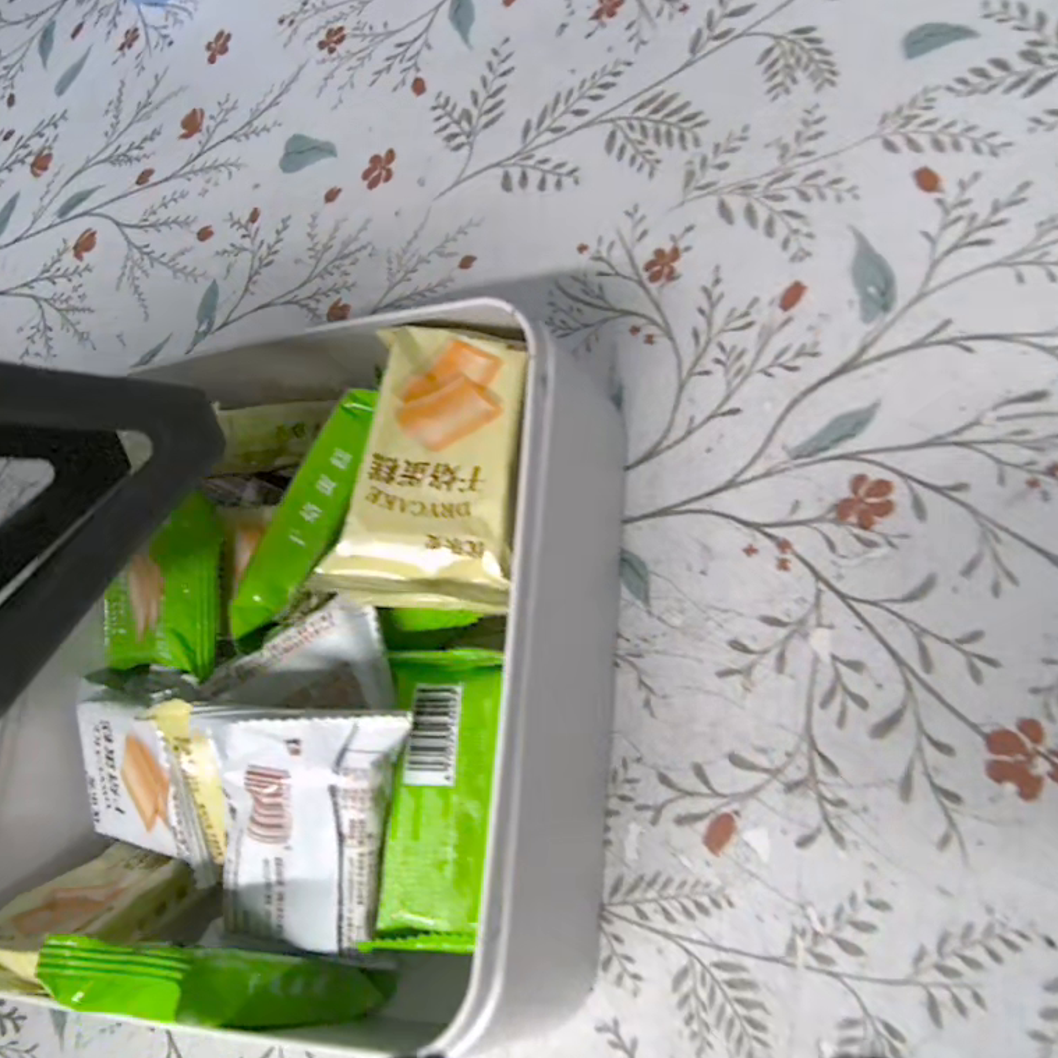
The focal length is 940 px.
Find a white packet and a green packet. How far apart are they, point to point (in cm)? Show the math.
White packet: pixel (308, 771), depth ≈ 23.9 cm
Green packet: pixel (299, 538), depth ≈ 26.6 cm
Gap across the image ≈ 5.8 cm
Depth gap = 26.6 - 23.9 = 2.7 cm
Distance = √(gap across the image² + depth gap²) = √(5.8² + 2.7²) = 6.4 cm
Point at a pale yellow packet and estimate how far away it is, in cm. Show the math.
Pixel: (420, 549)
Opposite edges: (408, 606), (429, 328)
Size in pixels = √((429 - 408)² + (606 - 328)²) = 279 px
Actual size ≈ 7.4 cm
Distance = focal length · actual size / size in pixels = 940 · 7.4 / 279 = 24.9 cm
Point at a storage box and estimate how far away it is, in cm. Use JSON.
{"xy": [484, 997], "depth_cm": 21.1}
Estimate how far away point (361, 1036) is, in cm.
23.5
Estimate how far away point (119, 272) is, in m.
0.442
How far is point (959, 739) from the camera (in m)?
0.240
